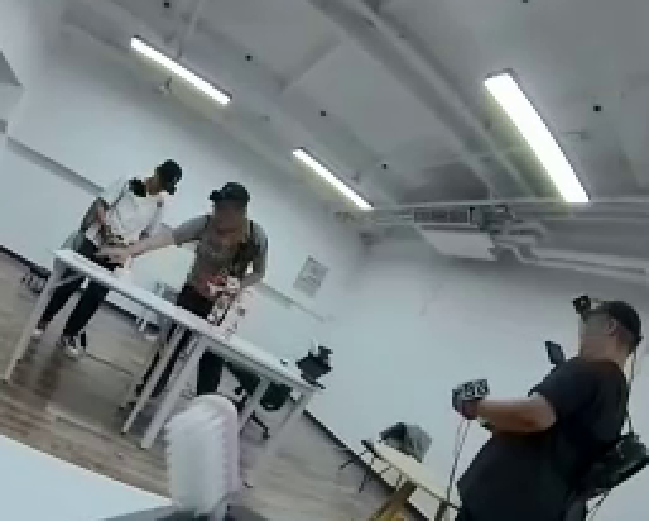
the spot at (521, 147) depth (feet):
11.7
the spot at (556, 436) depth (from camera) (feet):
3.9
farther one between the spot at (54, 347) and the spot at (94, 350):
spot at (94, 350)
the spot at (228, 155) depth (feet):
17.3
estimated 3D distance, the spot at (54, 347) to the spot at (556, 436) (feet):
9.6
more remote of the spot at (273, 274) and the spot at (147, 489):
spot at (273, 274)
